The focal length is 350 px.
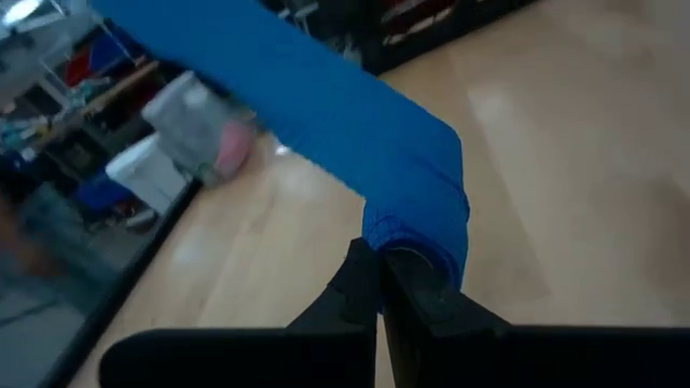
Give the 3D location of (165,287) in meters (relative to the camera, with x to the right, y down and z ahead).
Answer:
(-0.222, 0.110, 0.423)

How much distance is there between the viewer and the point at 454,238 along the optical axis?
0.10 metres

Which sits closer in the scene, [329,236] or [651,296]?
[651,296]

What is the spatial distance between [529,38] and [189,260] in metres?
0.51

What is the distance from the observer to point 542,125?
302 millimetres

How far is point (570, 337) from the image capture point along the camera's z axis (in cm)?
3.5

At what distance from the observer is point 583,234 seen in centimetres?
21.3

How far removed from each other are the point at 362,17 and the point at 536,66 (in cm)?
28.9

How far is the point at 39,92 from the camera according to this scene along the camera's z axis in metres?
4.46

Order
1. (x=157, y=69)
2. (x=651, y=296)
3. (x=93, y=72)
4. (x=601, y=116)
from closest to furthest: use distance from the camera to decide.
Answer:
(x=651, y=296) → (x=601, y=116) → (x=157, y=69) → (x=93, y=72)

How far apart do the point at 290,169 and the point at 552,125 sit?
12.73 inches

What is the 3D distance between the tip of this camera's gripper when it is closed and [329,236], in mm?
230

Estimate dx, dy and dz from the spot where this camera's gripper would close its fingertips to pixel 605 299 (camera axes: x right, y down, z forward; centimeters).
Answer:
(12.6, 3.5, 7.2)

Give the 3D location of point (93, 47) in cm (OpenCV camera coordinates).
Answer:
(-305.9, -179.8, 415.5)

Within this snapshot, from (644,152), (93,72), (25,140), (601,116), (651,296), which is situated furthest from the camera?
(93,72)

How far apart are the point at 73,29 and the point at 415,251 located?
236.45 inches

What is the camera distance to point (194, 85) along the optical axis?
609mm

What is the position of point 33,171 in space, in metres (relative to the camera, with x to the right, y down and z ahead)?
(-2.809, -0.226, 3.094)

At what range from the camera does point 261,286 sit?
1.088 ft

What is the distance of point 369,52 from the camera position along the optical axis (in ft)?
1.91

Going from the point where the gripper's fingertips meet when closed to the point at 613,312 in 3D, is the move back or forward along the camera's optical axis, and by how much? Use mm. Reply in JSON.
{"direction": "forward", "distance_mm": 66}

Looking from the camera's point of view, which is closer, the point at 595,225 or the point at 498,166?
the point at 595,225

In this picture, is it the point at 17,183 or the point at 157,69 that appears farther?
the point at 157,69

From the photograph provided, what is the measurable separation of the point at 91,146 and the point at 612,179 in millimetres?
3804

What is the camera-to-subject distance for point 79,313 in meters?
2.34

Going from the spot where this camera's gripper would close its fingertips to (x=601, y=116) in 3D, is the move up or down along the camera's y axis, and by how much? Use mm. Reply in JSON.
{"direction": "up", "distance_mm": 83}

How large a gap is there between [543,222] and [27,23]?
630.3 centimetres
